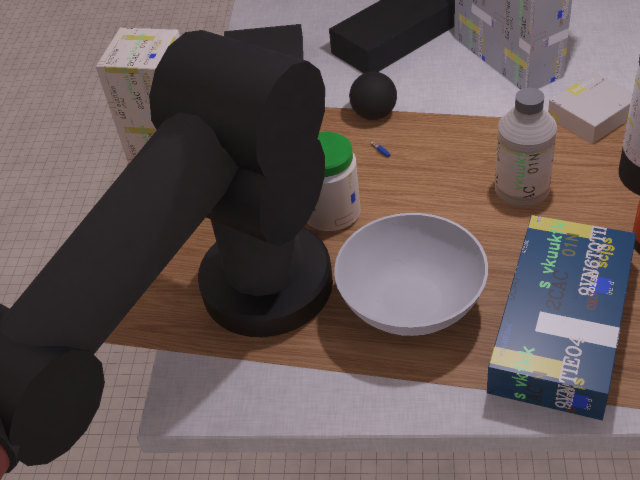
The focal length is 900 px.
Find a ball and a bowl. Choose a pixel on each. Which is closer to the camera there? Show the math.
Ball: pixel (373, 95), depth ≈ 112.4 cm
Bowl: pixel (411, 273), depth ≈ 97.6 cm
Compare the depths: 97.6 < 112.4
Closer: bowl
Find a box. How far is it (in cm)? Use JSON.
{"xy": [389, 31], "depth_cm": 123.1}
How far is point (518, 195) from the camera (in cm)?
102.3
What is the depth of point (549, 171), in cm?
101.0
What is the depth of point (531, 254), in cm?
92.6
